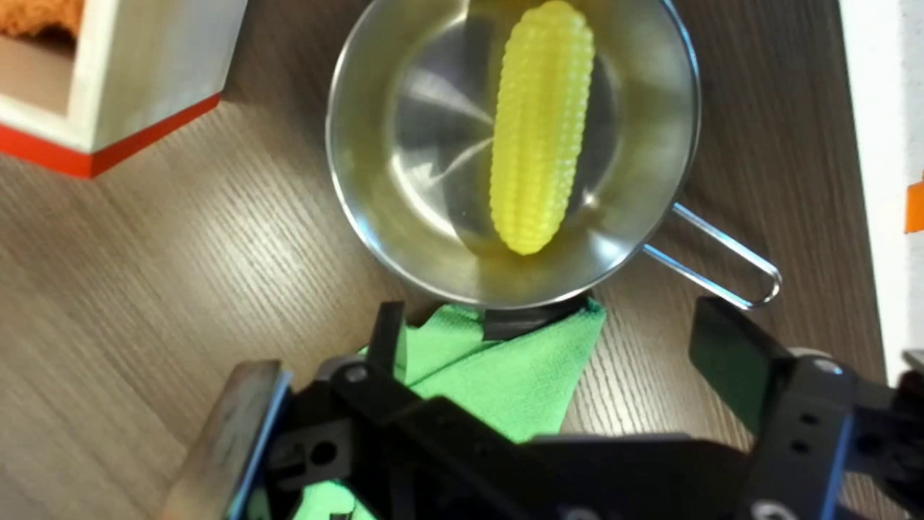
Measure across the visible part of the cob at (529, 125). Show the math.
Real span ≈ 3.2 cm
Edges: (494, 121), (583, 133)
Apparent span = √((583 - 494)² + (133 - 121)²) = 90 px
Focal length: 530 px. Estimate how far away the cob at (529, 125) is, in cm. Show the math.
Depth = focal length · real span / apparent span = 530 · 3.2 / 90 = 18.8 cm
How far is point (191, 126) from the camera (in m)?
0.200
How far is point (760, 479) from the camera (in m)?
0.076
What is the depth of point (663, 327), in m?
0.265
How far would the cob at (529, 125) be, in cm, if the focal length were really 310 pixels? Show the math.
Depth = focal length · real span / apparent span = 310 · 3.2 / 90 = 11.0 cm
